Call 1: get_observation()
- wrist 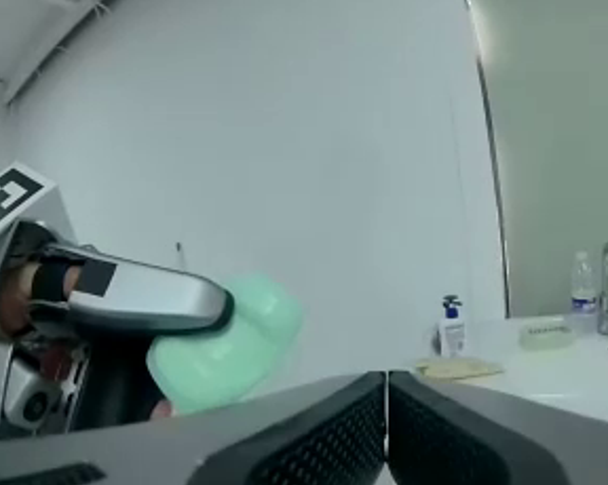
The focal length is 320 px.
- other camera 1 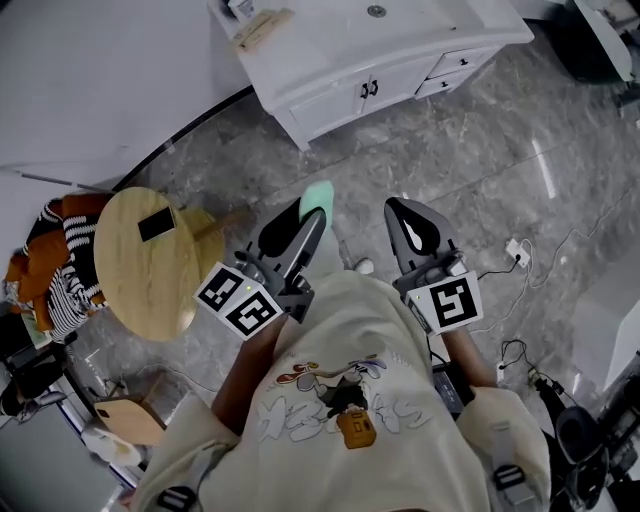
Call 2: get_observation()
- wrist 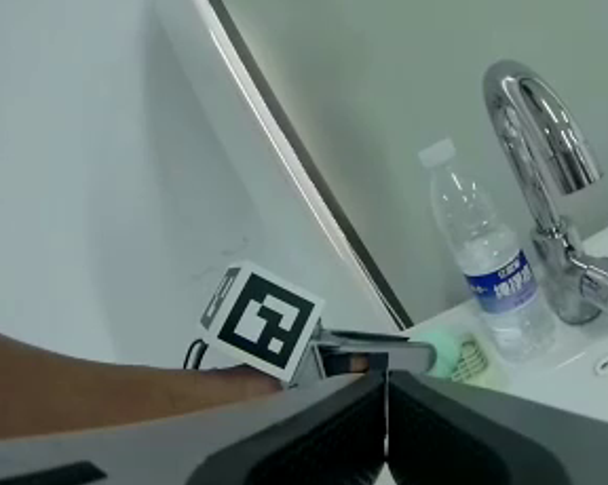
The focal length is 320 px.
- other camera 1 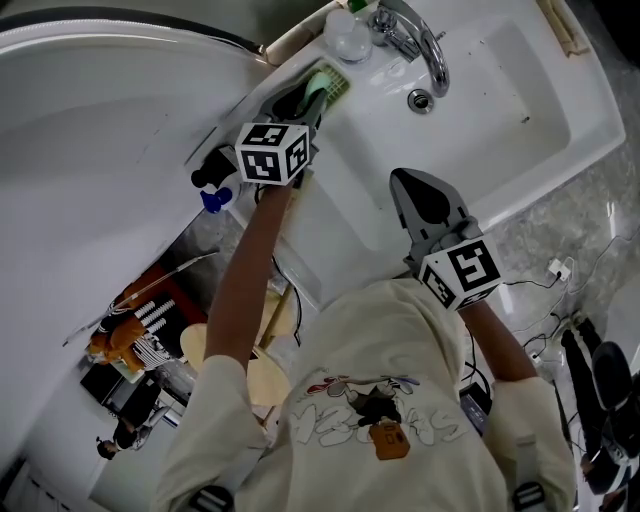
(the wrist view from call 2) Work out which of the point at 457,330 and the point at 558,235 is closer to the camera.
The point at 558,235.
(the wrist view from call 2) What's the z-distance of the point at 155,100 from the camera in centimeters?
39.3 centimeters.
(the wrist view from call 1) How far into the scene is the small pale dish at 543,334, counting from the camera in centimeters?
64.1 centimeters.
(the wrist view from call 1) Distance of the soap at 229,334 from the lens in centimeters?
16.1 centimeters.
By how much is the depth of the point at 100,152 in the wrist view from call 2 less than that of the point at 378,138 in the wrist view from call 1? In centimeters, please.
46.9 centimeters.
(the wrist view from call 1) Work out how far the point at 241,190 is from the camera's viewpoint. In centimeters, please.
120.1 centimeters.
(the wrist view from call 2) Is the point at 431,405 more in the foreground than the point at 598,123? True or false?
True.
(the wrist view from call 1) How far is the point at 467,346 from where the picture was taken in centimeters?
72.1 centimeters.
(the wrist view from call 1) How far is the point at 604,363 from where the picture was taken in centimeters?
52.2 centimeters.
